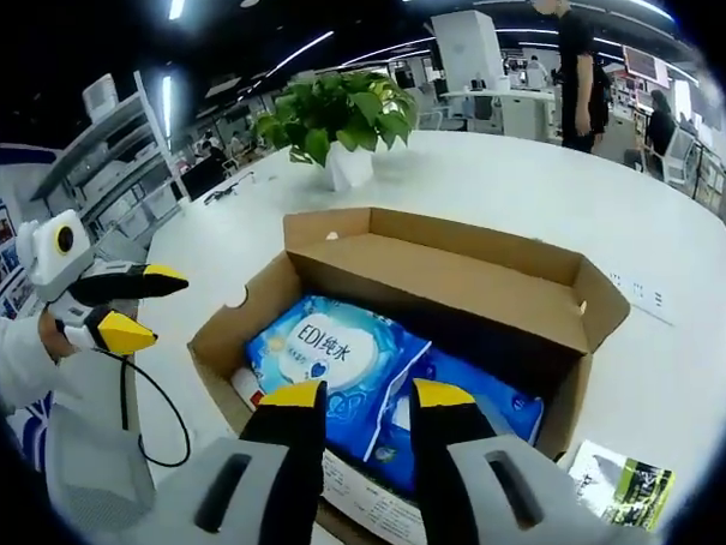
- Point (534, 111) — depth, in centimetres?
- around 178.5 centimetres
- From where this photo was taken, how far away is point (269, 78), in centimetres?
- around 459.3 centimetres
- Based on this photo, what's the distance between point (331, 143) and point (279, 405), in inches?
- around 20.9 inches
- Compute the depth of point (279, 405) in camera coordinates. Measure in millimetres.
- around 87 millimetres
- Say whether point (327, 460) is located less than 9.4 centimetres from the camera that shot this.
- no
